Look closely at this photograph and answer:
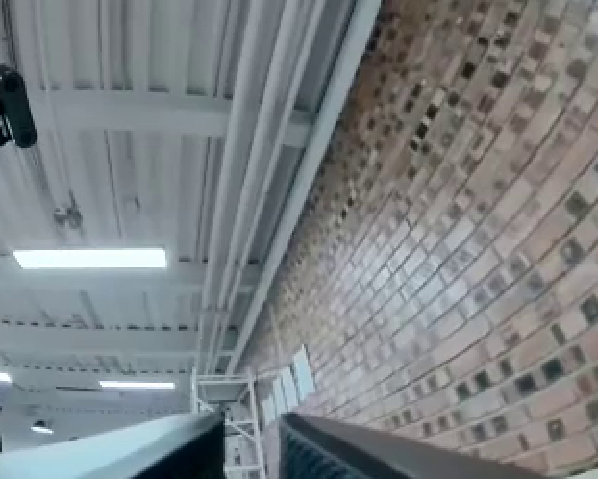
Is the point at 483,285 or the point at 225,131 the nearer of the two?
the point at 483,285

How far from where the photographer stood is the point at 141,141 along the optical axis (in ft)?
6.220

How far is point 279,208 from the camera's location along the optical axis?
2.573 m

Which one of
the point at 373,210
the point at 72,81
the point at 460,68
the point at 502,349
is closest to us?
the point at 502,349

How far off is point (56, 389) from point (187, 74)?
497.5cm

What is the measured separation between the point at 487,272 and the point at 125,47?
2105mm

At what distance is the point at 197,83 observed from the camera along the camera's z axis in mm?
1741

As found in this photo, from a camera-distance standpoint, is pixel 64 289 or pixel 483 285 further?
pixel 64 289

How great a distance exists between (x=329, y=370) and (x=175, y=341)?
312.5cm

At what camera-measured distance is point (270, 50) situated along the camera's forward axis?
140.1 cm

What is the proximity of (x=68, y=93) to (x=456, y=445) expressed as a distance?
261.8 cm

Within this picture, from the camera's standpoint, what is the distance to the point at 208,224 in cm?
262.6

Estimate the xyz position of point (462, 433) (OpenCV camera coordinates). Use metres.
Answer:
(0.481, 0.528, 0.684)

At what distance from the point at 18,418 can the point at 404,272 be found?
20.190ft

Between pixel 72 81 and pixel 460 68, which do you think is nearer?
pixel 460 68

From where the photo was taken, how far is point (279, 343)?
7.118 ft

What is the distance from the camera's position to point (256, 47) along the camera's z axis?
1.322 metres

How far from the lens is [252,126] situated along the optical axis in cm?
172.0

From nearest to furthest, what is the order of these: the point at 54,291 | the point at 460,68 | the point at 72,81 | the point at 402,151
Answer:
the point at 460,68 → the point at 402,151 → the point at 72,81 → the point at 54,291

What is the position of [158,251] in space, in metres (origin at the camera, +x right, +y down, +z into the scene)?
(-1.007, 0.072, 1.944)

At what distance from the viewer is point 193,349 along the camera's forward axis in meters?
3.799

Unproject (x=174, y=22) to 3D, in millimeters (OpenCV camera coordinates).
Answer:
(-683, -1309, 1426)

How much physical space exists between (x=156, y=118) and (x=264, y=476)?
296.5 cm
